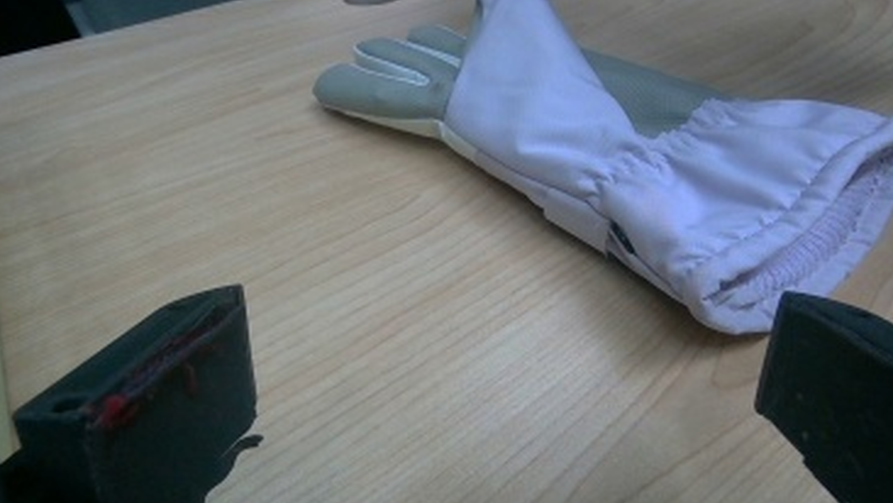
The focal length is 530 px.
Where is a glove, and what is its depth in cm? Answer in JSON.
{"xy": [735, 194], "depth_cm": 16.0}
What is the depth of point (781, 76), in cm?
27.9
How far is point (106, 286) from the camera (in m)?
0.188
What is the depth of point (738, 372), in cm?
14.8
